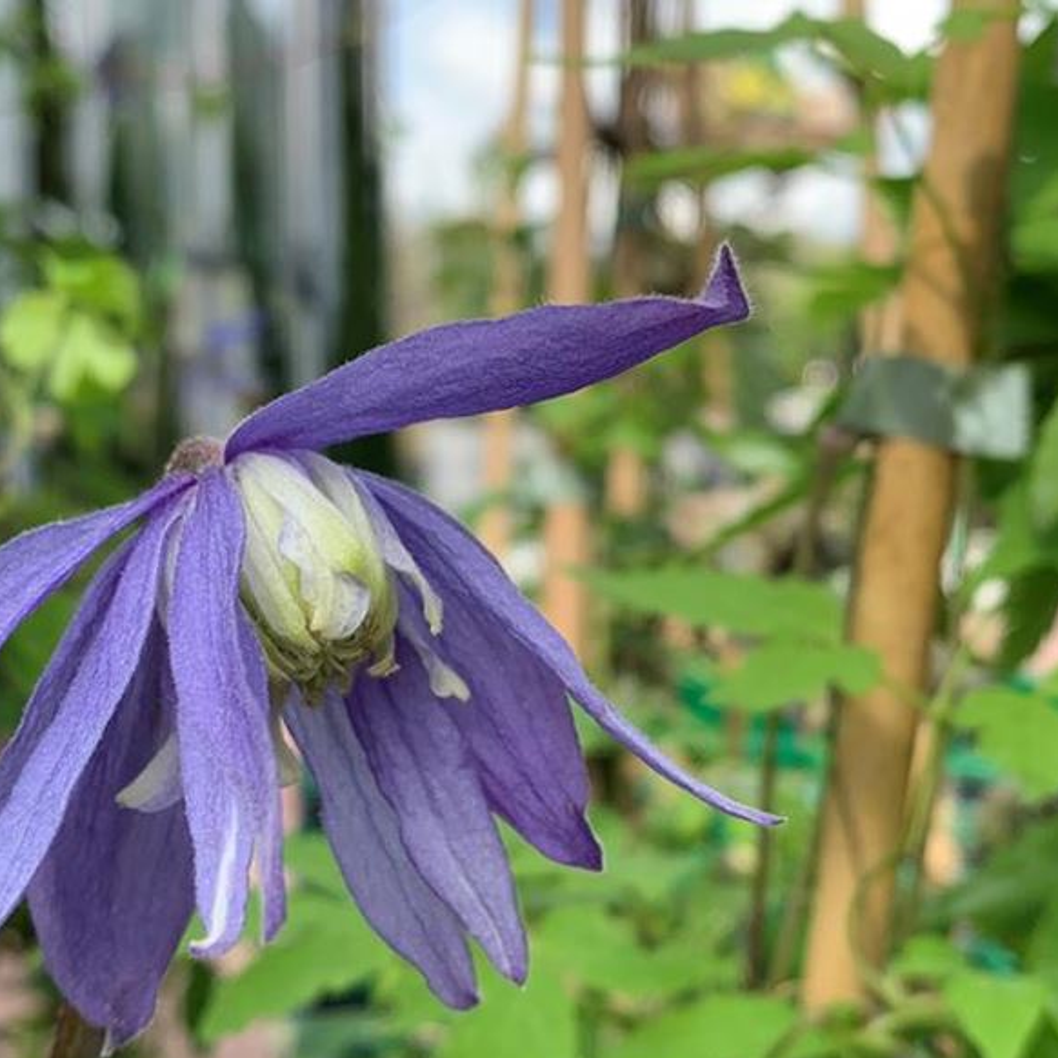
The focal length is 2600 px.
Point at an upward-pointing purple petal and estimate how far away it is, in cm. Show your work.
Position in the image: (488, 364)
Edges: (226, 444), (746, 295)
Span in the image = √((746 - 226)² + (444 - 295)²) = 541 px
Physical span ≈ 4.5 cm
Depth = focal length · physical span / span in the image = 2600 · 4.5 / 541 = 21.6 cm
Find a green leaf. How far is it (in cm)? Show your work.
Position in the image: (728, 600)
Edges: (586, 580), (842, 617)
Span in the image = √((842 - 586)² + (617 - 580)²) = 259 px
Physical span ≈ 3.8 cm
Depth = focal length · physical span / span in the image = 2600 · 3.8 / 259 = 38.1 cm
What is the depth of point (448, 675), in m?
0.241
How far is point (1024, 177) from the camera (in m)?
0.393
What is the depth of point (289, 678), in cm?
24.0
